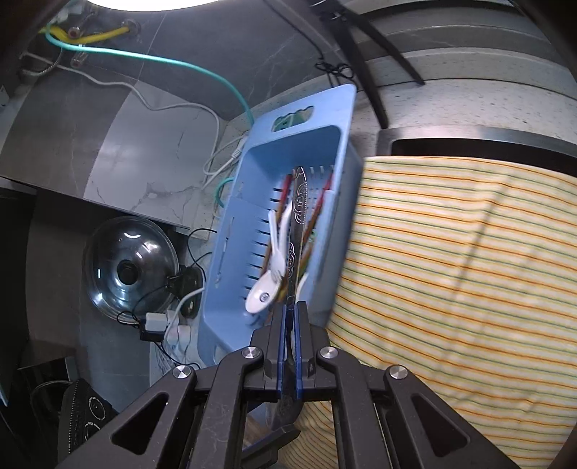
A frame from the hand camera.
Prompt: Which is closer: the spot at (366,141), the spot at (409,168)?
Response: the spot at (409,168)

Prompt: distance from the spot at (107,246) to the spot at (328,350)?
Response: 25.5 in

Prompt: Say which is more distant from the camera: the spot at (174,150) or the spot at (139,290).
Response: the spot at (139,290)

Prompt: How far away from the viewer does the spot at (107,246) sit?
Response: 18.3 in

